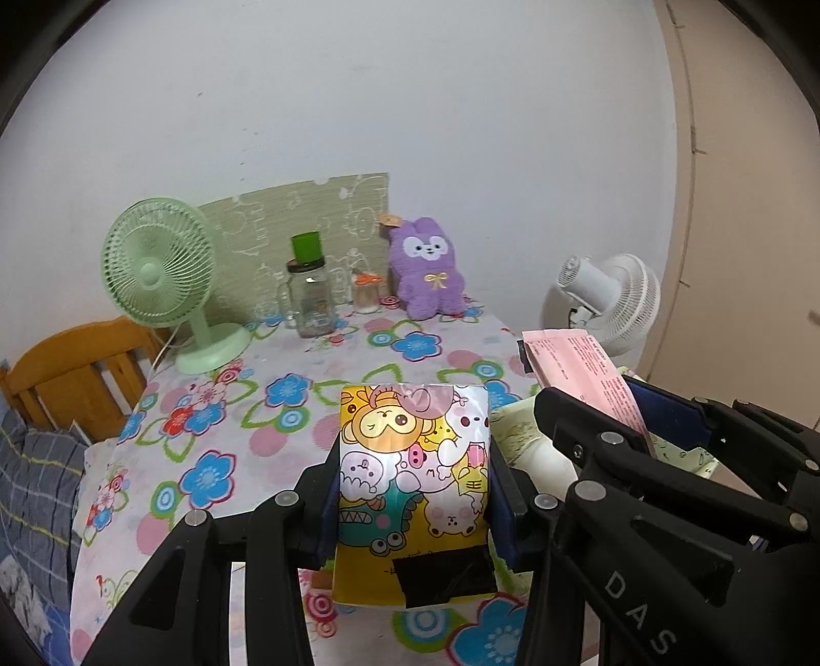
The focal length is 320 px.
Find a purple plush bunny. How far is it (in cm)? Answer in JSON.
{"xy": [423, 255], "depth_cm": 59.6}
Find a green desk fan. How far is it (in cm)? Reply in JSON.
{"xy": [158, 248], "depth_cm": 32.7}
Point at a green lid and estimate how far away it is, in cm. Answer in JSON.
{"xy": [306, 244], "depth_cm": 49.5}
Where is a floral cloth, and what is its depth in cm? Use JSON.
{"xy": [218, 442], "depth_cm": 35.0}
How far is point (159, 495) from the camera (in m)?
0.267
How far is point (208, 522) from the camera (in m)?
0.062
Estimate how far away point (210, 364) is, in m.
0.495
